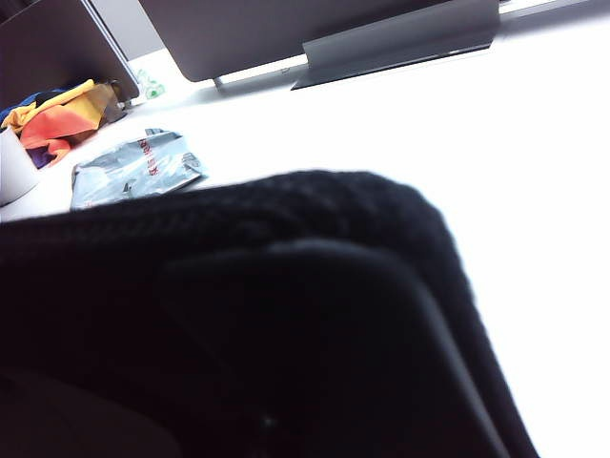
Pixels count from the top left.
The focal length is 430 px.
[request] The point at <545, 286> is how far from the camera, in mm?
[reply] 300
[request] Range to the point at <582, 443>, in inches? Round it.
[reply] 9
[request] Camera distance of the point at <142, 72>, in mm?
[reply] 1363
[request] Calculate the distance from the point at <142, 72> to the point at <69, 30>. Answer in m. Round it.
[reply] 0.22
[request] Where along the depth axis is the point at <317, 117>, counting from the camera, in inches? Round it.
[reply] 28
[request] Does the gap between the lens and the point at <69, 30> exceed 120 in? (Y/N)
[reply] N
